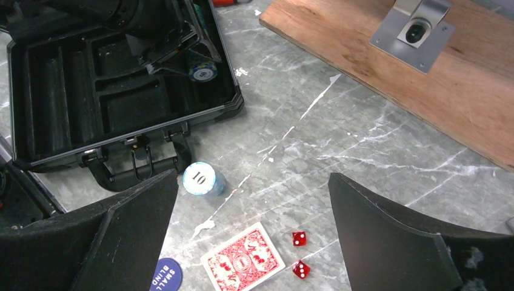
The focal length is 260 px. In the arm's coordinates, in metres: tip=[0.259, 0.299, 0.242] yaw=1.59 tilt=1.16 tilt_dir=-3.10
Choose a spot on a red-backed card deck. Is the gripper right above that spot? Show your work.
Red-backed card deck: pixel (243, 262)
Where the gripper would land: (268, 204)
Offset right in the image ≈ -0.032 m
Offset up in the image ≈ -0.073 m
Image right, in the arm's axes = (cos(yaw), sin(yaw)) = (cos(1.59), sin(1.59)) = (-0.019, 1.000)
Image up, in the arm's axes = (-sin(yaw), cos(yaw)) = (-1.000, -0.019)
Move = offset right · image right + offset up · image up = -0.032 · (-0.019, 1.000) + (-0.073) · (-1.000, -0.019) = (0.074, -0.031) m
New position = tip + move = (0.259, 0.299) + (0.074, -0.031) = (0.333, 0.268) m
Length of the move = √(0.074² + (-0.031)²) = 0.080 m
Lined up (within 0.02 m)? 0.080 ≥ 0.02, so no
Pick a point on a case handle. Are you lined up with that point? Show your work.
Case handle: pixel (114, 182)
Where the gripper would land: (268, 204)
Offset right in the image ≈ -0.214 m
Offset up in the image ≈ 0.029 m
Image right, in the arm's axes = (cos(yaw), sin(yaw)) = (cos(1.59), sin(1.59)) = (-0.019, 1.000)
Image up, in the arm's axes = (-sin(yaw), cos(yaw)) = (-1.000, -0.019)
Move = offset right · image right + offset up · image up = -0.214 · (-0.019, 1.000) + 0.029 · (-1.000, -0.019) = (-0.025, -0.215) m
New position = tip + move = (0.259, 0.299) + (-0.025, -0.215) = (0.234, 0.084) m
Length of the move = √((-0.025)² + (-0.215)²) = 0.216 m
Lined up (within 0.02 m)? 0.216 ≥ 0.02, so no
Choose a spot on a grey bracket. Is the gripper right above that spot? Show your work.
Grey bracket: pixel (413, 33)
Where the gripper would land: (268, 204)
Offset right in the image ≈ 0.208 m
Offset up in the image ≈ 0.229 m
Image right, in the arm's axes = (cos(yaw), sin(yaw)) = (cos(1.59), sin(1.59)) = (-0.019, 1.000)
Image up, in the arm's axes = (-sin(yaw), cos(yaw)) = (-1.000, -0.019)
Move = offset right · image right + offset up · image up = 0.208 · (-0.019, 1.000) + 0.229 · (-1.000, -0.019) = (-0.233, 0.204) m
New position = tip + move = (0.259, 0.299) + (-0.233, 0.204) = (0.026, 0.503) m
Length of the move = √((-0.233)² + 0.204²) = 0.310 m
Lined up (within 0.02 m)? 0.310 ≥ 0.02, so no
